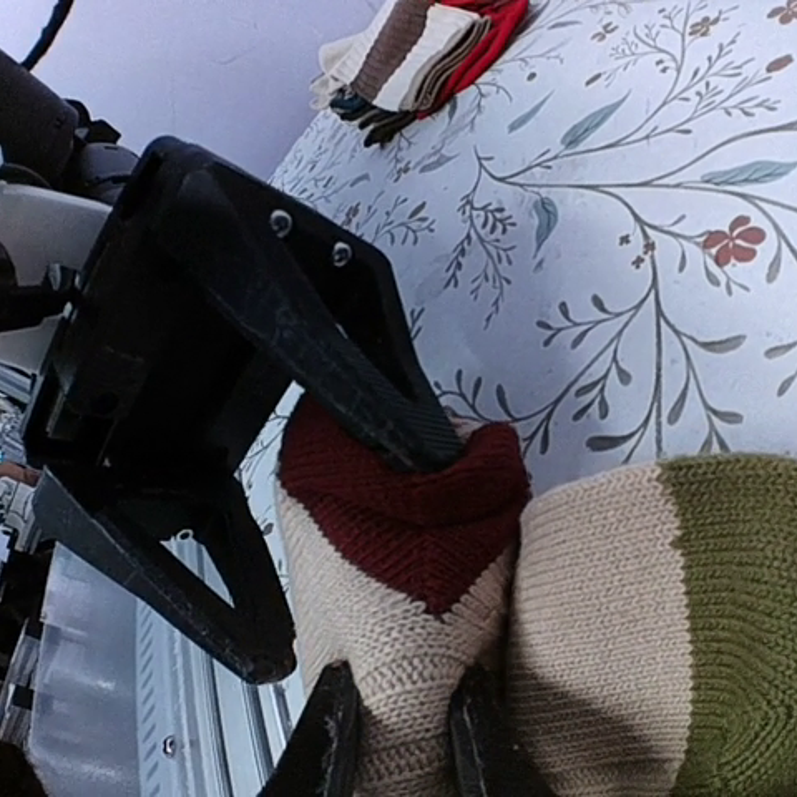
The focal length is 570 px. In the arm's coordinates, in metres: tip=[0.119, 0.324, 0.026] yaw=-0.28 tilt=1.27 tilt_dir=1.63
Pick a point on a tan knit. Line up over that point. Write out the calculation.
Tan knit: pixel (600, 601)
Where the gripper would land: (405, 684)
Error right in the picture ≈ 0.039 m
Error up in the picture ≈ 0.006 m
Picture right, in the arm's axes = (cos(yaw), sin(yaw)) = (cos(-0.28), sin(-0.28)) = (0.961, -0.276)
Picture up, in the arm's axes = (-sin(yaw), cos(yaw)) = (0.276, 0.961)
Move = error right × picture right + error up × picture up = 0.039 × (0.961, -0.276) + 0.006 × (0.276, 0.961) = (0.039, -0.005) m
Target = tip + move = (0.119, 0.324) + (0.039, -0.005) = (0.158, 0.319) m
Distance to move = √(0.039² + (-0.005)²) = 0.039 m
Lined up before moving (within 0.02 m)? 0.039 ≥ 0.02, so no
